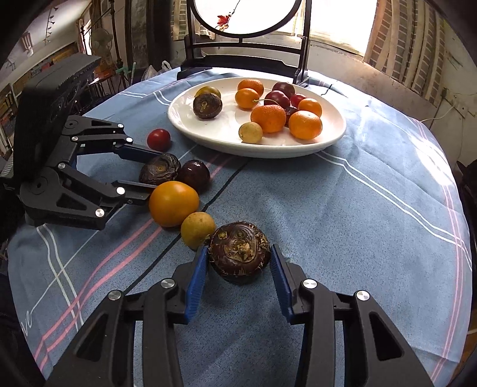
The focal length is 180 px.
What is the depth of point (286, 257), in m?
0.126
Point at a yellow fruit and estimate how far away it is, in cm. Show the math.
Position in the image: (199, 225)
Edge pixels: (185, 218), (205, 237)
Size in pixels = √((205 − 185)² + (237 − 218)²) = 28 px
Real size ≈ 2.1 cm
Distance = focal length × real size / size in pixels = 180 × 2.1 / 28 = 13.5 cm
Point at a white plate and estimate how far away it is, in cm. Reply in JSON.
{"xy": [217, 133], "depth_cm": 22.2}
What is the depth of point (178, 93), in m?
0.341
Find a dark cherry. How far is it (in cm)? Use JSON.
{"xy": [194, 174], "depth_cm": 15.9}
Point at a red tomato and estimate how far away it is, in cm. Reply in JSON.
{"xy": [159, 137], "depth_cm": 20.0}
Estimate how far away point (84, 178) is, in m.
0.106
